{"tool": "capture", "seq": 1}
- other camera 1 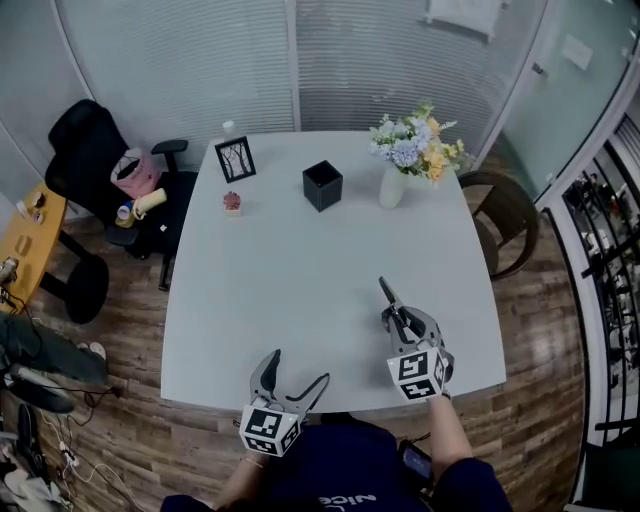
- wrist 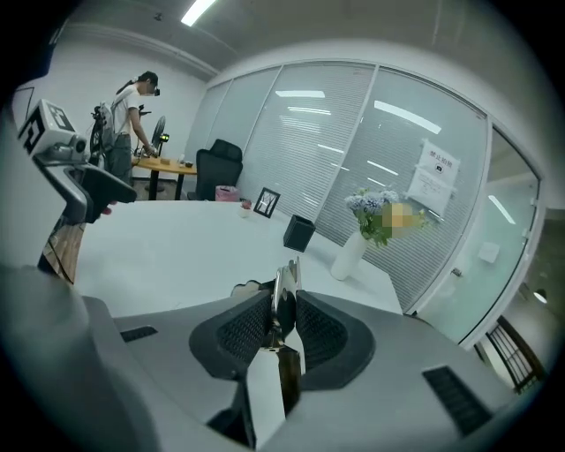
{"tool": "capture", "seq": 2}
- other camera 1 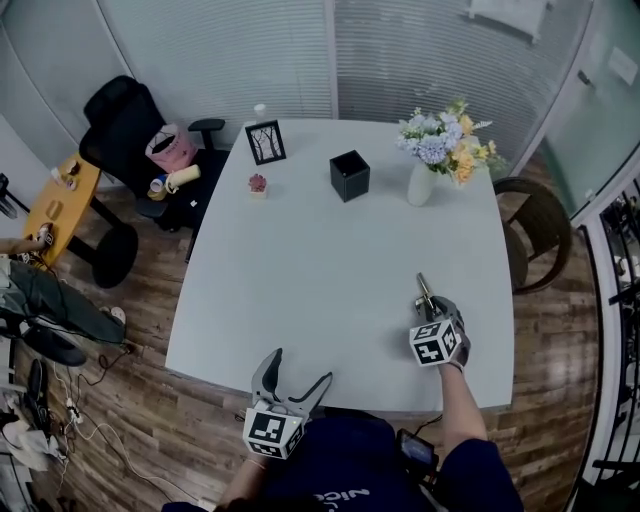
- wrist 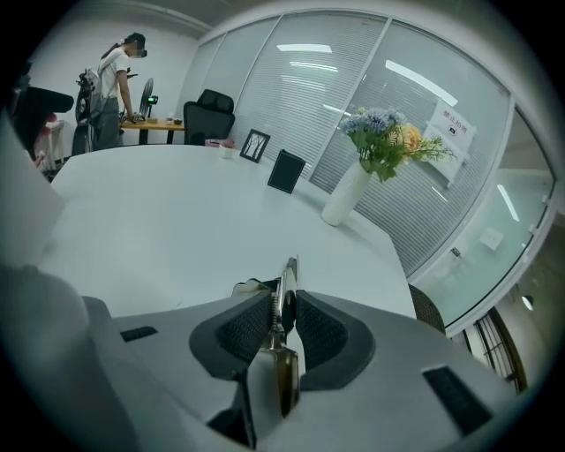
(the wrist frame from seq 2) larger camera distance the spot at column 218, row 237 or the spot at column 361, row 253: spot at column 361, row 253
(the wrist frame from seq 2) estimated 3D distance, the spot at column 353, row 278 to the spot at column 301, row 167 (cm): 34.0
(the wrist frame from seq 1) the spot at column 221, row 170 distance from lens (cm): 125.1
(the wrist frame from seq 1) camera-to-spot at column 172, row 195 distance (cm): 215.2
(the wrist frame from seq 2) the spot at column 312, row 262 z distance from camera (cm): 21.8
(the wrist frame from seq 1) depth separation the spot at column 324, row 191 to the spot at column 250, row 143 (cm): 34.6
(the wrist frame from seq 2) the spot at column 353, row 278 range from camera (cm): 22.4
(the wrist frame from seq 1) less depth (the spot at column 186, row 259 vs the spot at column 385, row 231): spot at column 186, row 259
